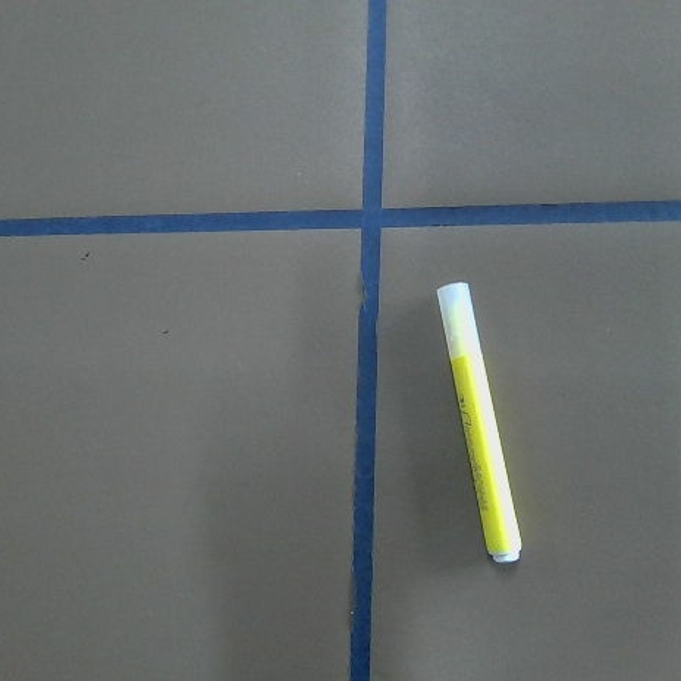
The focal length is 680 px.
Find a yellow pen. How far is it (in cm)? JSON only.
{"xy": [486, 455], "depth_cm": 32.0}
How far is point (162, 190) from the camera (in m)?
0.376
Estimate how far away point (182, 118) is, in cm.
37.9
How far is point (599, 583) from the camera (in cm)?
31.6
